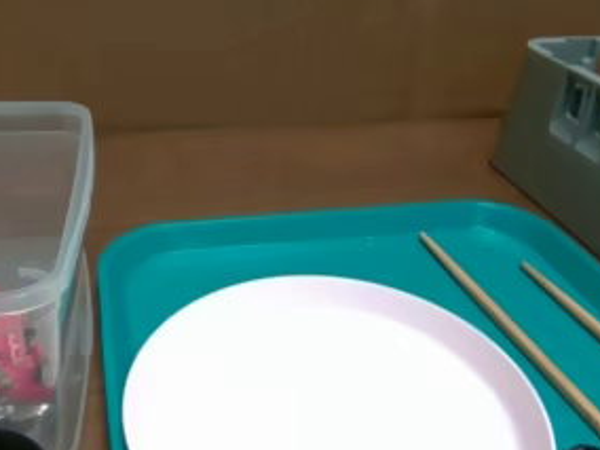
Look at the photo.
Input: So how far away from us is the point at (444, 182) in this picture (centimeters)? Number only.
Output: 56
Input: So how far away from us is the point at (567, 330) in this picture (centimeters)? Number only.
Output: 40
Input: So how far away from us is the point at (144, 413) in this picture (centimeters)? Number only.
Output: 29
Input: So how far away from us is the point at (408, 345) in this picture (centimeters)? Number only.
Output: 36
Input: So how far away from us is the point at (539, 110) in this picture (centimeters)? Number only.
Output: 54
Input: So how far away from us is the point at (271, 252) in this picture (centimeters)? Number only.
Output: 44
